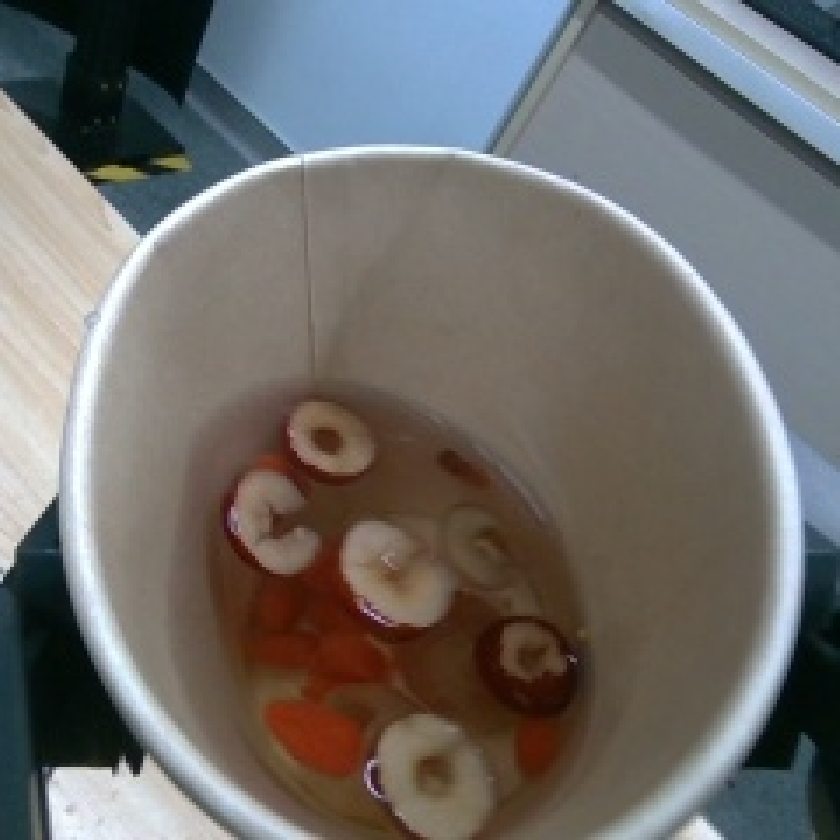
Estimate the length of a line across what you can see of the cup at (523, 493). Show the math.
Actual size ≈ 6.9 cm
Opposite edges: (64, 493), (796, 493)
Size in the image = 796 - 64 = 732 px
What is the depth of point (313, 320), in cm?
11.8
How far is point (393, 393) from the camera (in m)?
0.132
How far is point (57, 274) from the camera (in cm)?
46.5
